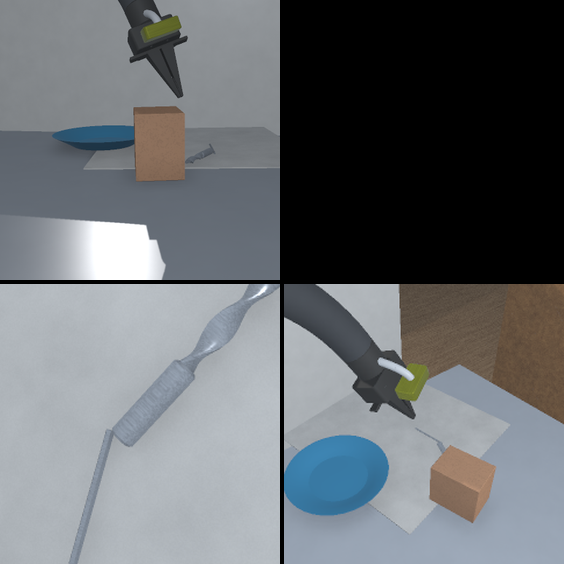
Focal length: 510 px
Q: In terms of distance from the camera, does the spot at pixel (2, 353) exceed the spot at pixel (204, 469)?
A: yep
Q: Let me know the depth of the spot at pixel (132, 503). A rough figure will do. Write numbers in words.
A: twenty-three centimetres
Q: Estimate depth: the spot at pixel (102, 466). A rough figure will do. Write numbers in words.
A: twenty-three centimetres
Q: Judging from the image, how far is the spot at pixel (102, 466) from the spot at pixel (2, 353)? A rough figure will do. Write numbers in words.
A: eight centimetres
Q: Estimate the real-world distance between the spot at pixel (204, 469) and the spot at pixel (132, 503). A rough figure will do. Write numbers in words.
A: four centimetres
